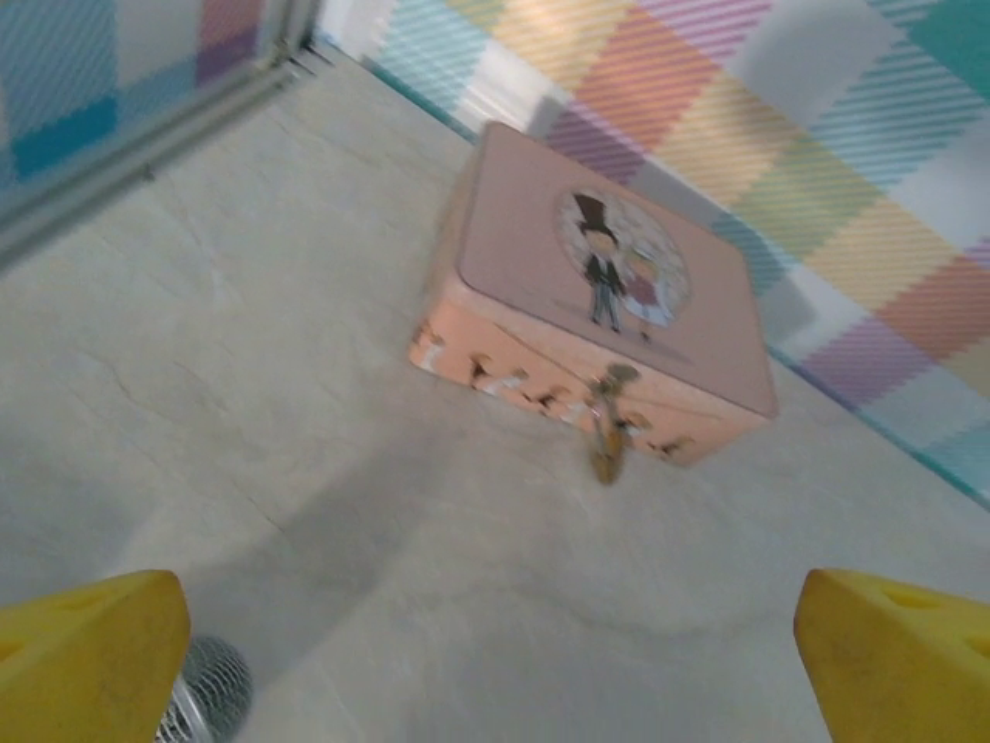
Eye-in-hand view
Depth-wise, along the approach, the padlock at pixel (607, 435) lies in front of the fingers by 11.4 inches.
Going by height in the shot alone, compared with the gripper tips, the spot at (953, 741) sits lower.
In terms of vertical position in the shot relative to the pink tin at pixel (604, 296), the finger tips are further down.
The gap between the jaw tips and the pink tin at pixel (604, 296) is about 12.6 inches.
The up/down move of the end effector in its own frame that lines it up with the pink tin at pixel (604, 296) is 2.2 inches down.
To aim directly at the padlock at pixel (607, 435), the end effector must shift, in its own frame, down.
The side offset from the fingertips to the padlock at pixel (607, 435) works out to 3.3 inches to the right.
